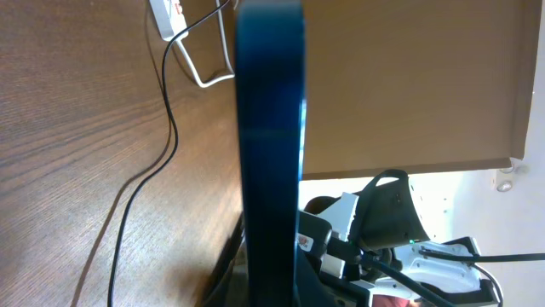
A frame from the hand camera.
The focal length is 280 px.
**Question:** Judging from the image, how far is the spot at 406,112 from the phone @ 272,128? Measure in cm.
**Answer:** roughly 91 cm

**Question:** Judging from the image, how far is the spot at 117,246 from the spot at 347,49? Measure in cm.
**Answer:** roughly 77 cm

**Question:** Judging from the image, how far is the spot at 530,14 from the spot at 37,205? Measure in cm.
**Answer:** roughly 104 cm

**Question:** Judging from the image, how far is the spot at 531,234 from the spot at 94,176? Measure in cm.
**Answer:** roughly 299 cm

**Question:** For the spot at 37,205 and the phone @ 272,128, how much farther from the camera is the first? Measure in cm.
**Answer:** roughly 19 cm

